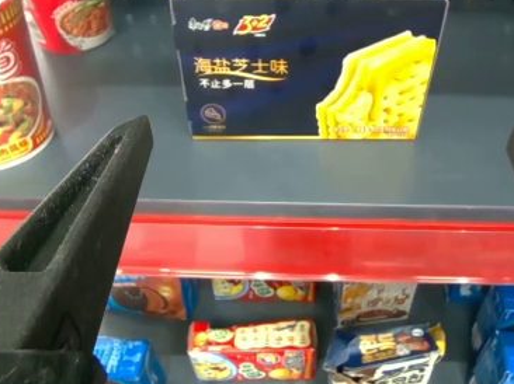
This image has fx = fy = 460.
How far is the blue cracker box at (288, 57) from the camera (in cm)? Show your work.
Actual span ≈ 15.8 cm
Endpoints: (177, 57), (434, 59)
Span in pixels = √((434 − 177)² + (59 − 57)²) = 257 px
Depth = focal length × actual span ÷ span in pixels = 460 × 15.8 ÷ 257 = 28.3 cm
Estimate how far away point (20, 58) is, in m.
0.274
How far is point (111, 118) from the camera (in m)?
0.339
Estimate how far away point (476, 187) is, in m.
0.283
